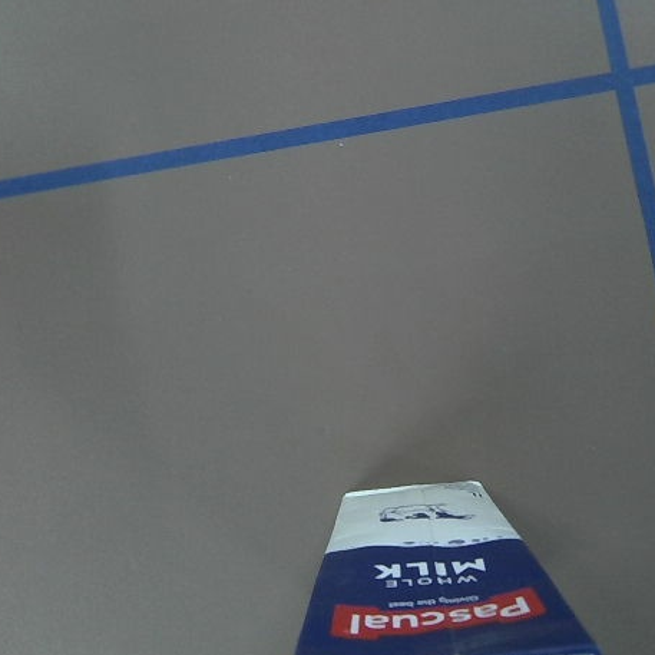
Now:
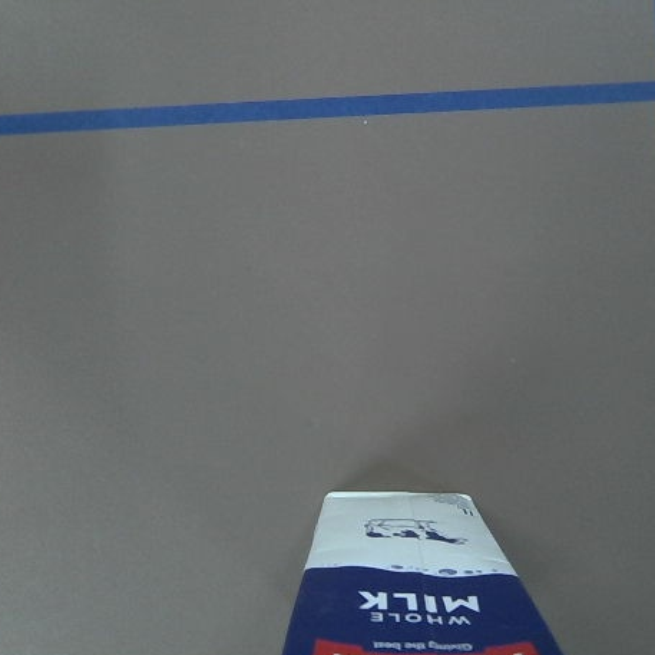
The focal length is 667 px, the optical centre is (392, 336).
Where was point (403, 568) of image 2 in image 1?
[415, 543]
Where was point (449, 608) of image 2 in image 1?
[458, 570]
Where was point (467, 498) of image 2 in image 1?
[477, 483]
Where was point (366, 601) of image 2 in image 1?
[381, 572]
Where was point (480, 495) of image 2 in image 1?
[490, 481]
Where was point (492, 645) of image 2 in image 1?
[496, 594]
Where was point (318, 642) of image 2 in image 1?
[338, 607]
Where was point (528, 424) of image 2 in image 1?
[526, 408]
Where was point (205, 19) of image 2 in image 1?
[184, 69]
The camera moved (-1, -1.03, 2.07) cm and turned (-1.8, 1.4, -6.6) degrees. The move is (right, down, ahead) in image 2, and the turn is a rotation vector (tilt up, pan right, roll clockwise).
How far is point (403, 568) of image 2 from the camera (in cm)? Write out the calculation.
Match in image 1: (415, 543)
Lens distortion: small
Corrected for the turn = (415, 543) rotated by (1.8, -1.4, 6.6) degrees = (376, 521)
Shift in y = 521 - 568 = -47 px
Pixels from centre = 521 - 336 = 185 px
Depth = (focal length * move down - pixels from centre * move ahead) / shift = (667 * (-1.03) - 185 * 2.07) / (-47) = (-687.01 - 382.95) / (-47) = -1069.96 / (-47) = 22.8 cm
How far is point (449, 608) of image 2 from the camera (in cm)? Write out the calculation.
Match in image 1: (458, 570)
Lens distortion: small
Corrected for the turn = (458, 570) rotated by (1.8, -1.4, 6.6) degrees = (415, 551)
Shift in y = 551 - 608 = -57 px
Pixels from centre = 551 - 336 = 215 px
Depth = (focal length * move down - pixels from centre * move ahead) / shift = (667 * (-1.03) - 215 * 2.07) / (-57) = (-687.01 - 445.05) / (-57) = -1132.06 / (-57) = 19.9 cm
